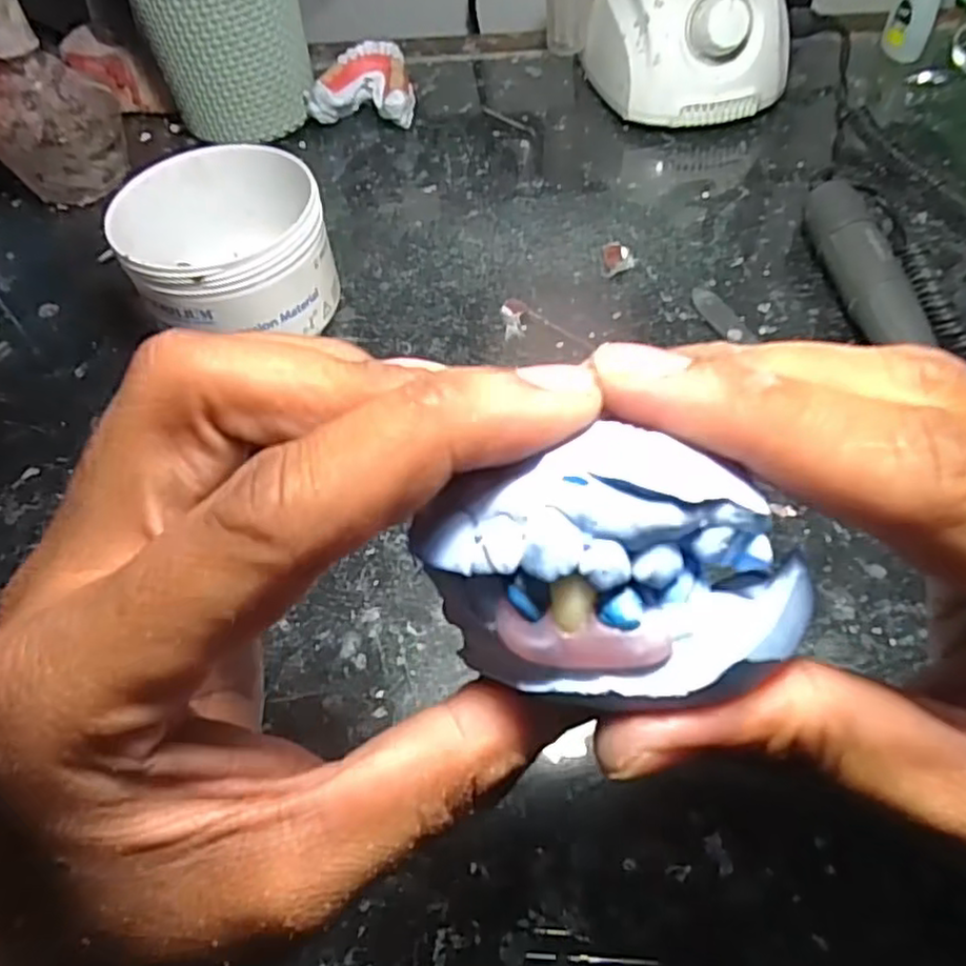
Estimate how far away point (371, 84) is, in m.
0.443
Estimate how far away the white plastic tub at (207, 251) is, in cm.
34.1
